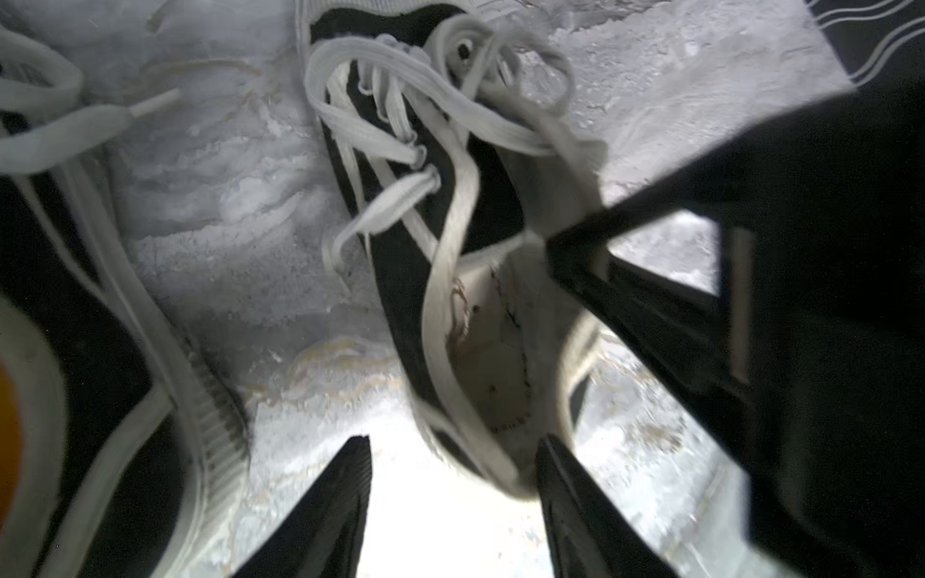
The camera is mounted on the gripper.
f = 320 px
Input: Determine whether the shoe at pixel 406,117 is within 6 centimeters of the end-effector fingertips. Reply YES or NO.
Output: NO
